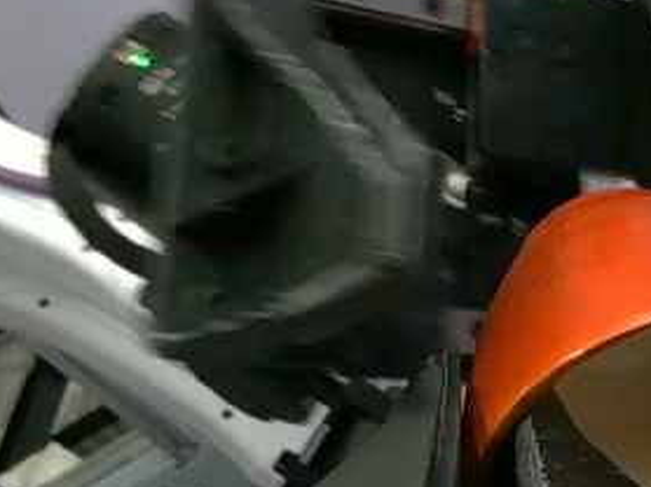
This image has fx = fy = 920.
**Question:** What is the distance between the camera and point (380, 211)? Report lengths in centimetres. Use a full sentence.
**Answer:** The z-distance from the camera to point (380, 211) is 11.6cm.

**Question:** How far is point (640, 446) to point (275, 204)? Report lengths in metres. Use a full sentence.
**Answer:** The direct distance between point (640, 446) and point (275, 204) works out to 0.074m.

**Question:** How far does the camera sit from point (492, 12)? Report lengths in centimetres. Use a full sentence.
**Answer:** In this image, the depth of point (492, 12) is roughly 21.6cm.

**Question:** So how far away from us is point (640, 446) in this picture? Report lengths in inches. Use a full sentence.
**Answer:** Seen from the camera, point (640, 446) lies at a depth of 5.8in.

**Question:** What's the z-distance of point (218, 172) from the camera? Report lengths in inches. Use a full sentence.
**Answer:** Seen from the camera, point (218, 172) lies at a depth of 7.0in.

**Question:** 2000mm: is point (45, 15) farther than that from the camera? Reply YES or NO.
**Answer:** NO.

